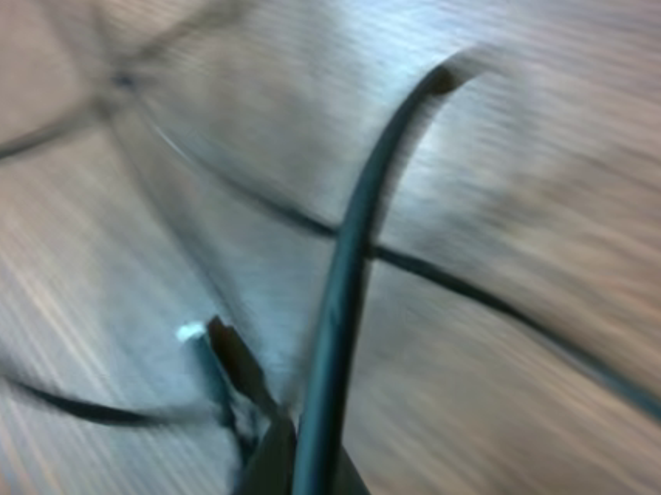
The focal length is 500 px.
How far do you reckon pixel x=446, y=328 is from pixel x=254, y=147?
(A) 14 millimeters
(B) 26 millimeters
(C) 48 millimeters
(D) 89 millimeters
D
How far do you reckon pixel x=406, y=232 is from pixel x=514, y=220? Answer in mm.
29 millimeters.
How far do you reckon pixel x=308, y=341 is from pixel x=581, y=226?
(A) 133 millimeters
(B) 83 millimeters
B
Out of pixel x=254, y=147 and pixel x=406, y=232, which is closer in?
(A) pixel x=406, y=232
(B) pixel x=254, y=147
A
